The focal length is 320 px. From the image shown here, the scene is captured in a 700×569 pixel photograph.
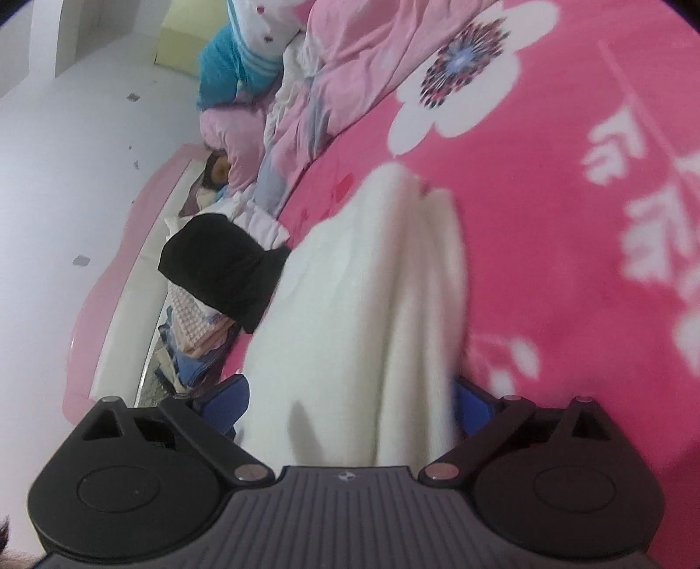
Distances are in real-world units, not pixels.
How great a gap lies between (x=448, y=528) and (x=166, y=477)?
0.164 feet

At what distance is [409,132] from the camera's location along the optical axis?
0.308 meters

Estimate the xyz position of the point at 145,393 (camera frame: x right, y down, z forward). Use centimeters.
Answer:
(-65.6, 29.5, 88.9)

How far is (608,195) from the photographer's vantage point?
0.323 ft

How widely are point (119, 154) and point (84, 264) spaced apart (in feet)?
2.186

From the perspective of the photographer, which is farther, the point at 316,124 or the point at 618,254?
the point at 316,124

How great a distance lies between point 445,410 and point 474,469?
0.071 meters

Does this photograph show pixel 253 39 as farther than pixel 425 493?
Yes

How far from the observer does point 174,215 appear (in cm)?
131.3

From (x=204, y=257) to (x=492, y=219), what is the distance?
56.5 centimetres

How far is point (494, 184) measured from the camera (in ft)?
0.553

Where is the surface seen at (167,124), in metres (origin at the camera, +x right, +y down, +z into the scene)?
(-1.062, -1.041, 1.510)

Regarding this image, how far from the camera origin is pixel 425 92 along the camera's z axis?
304mm

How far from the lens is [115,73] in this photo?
140.3 cm

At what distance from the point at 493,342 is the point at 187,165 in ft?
5.653

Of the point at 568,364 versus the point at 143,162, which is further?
the point at 143,162

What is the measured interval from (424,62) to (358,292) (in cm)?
35.9

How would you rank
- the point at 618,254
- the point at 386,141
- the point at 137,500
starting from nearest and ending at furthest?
the point at 137,500, the point at 618,254, the point at 386,141

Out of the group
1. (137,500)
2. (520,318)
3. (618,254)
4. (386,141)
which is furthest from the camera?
(386,141)

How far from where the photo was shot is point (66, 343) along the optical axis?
0.970 m

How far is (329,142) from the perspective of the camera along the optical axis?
573 mm

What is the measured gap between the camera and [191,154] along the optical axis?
4.793 ft

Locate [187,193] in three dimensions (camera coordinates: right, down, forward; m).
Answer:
(-0.761, -0.516, 1.370)
